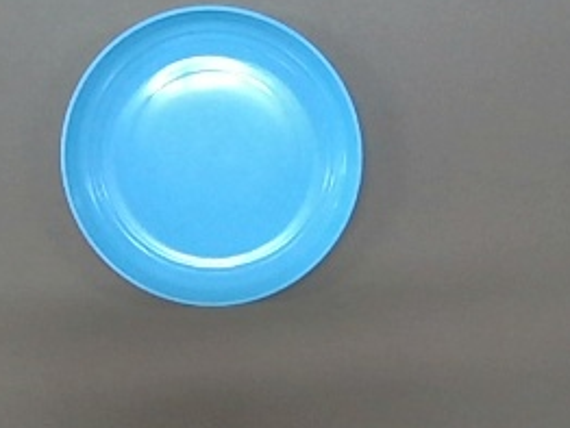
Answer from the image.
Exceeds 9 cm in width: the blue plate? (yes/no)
Yes.
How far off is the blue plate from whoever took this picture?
It's about 57.1 cm away.
